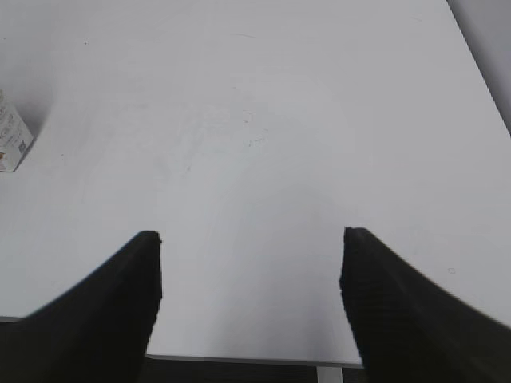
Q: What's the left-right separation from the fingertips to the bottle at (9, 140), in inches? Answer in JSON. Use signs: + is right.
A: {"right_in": -9.5}
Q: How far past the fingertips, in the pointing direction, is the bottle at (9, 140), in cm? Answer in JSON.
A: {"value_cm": 28.7}
